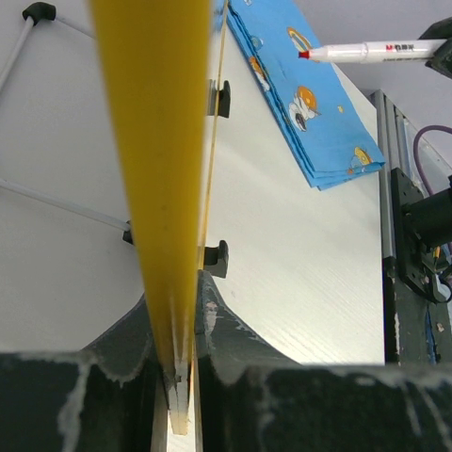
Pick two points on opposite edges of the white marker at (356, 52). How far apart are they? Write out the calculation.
Physical size ≈ 7.0 cm
Edge pixels: (298, 55), (436, 49)
Size in the image = sqrt((436 - 298)^2 + (55 - 49)^2) = 138 px
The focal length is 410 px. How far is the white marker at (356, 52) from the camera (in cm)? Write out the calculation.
Distance from the camera = focal length * physical size / size in the image = 410 * 7.0 / 138 = 20.8 cm
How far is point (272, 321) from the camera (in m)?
0.31
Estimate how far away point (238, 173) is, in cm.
35.6
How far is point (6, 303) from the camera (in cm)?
19.8
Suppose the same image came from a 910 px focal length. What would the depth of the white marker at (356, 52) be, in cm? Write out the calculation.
Distance from the camera = focal length * physical size / size in the image = 910 * 7.0 / 138 = 46.2 cm
